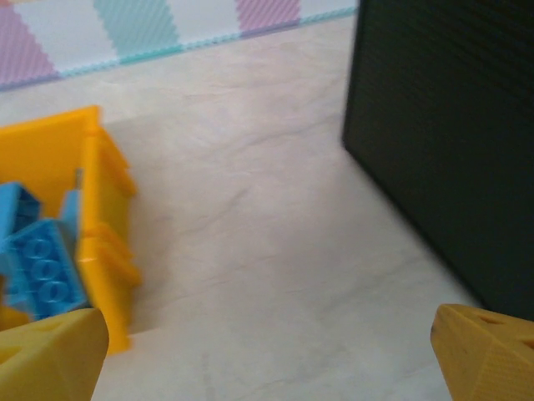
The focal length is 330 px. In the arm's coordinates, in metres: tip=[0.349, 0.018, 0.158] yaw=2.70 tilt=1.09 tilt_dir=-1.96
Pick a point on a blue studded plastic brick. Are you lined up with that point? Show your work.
Blue studded plastic brick: pixel (45, 271)
Where the gripper would land if lowered straight down: (291, 387)
Gap right in the picture ~ -0.153 m
Gap up in the picture ~ 0.062 m
Picture right, in the arm's axes = (cos(yaw), sin(yaw)) = (cos(2.70), sin(2.70)) = (-0.904, 0.427)
Picture up, in the arm's axes = (-sin(yaw), cos(yaw)) = (-0.427, -0.904)
Move = gap right * picture right + gap up * picture up = -0.153 * (-0.904, 0.427) + 0.062 * (-0.427, -0.904) = (0.112, -0.121) m
New position = tip + move = (0.349, 0.018) + (0.112, -0.121) = (0.461, -0.103) m
Length of the move = sqrt(0.112**2 + (-0.121)**2) = 0.165 m
Lined up (within 0.02 m)? 0.165 >= 0.02, so no
